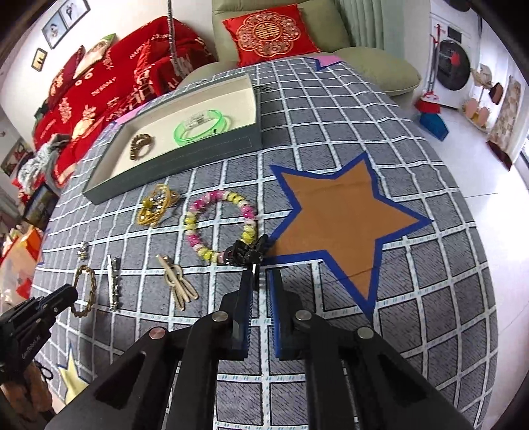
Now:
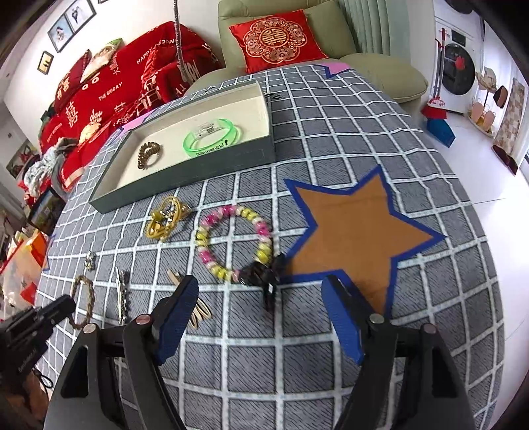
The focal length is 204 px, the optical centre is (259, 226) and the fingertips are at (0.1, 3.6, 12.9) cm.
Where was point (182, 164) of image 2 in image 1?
[172, 152]
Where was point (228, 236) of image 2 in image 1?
[214, 219]
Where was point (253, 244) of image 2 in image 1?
[239, 227]
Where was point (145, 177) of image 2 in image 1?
[136, 166]
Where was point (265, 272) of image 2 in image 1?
[249, 253]
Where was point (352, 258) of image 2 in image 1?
[336, 239]
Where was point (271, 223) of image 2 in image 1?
[256, 206]
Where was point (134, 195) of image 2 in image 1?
[125, 185]
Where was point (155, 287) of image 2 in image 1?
[145, 271]
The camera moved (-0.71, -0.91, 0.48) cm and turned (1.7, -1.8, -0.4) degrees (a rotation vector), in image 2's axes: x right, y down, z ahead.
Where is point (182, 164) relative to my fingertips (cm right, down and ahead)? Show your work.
Same point in image 1: (172, 152)
Lens distortion: too large to triangulate
Estimated depth ~ 20.2 cm
Right of the camera ~ -8.2 cm
Down from the camera ~ -6.7 cm
From the fingertips = (right, down, depth) - fingertips = (-8.2, -6.7, 20.2) - (0.1, 3.6, 12.9) = (-8.3, -10.3, 7.3) cm
Between the fingers? no
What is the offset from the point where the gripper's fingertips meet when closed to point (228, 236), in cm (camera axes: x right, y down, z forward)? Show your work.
Same point in image 1: (214, 219)
Lens distortion: small
With the camera's turn undone = (214, 219) rotated by (-1.7, 1.8, 0.4) degrees = (221, 225)
Disparity in y = 225 - 236 = -11 px
Pixels from centre = 225 - 226 = -1 px
Depth = (focal length * move down - pixels from centre * move ahead) / disparity = (204 * (-0.91) - (-1) * 0.48) / (-11) = (-185.64 - (-0.48)) / (-11) = -185.16 / (-11) = 16.8 cm
Right of the camera = (x - centre x) * depth / focal length = (228 - 259) * 16.8 / 204 = -2.6 cm
Down from the camera = (y - centre y) * depth / focal length = (236 - 226) * 16.8 / 204 = 0.8 cm
From the fingertips = (right, down, depth) - fingertips = (-2.6, 0.8, 16.8) - (0.1, 3.6, 12.9) = (-2.7, -2.8, 3.9) cm
Between the fingers? no
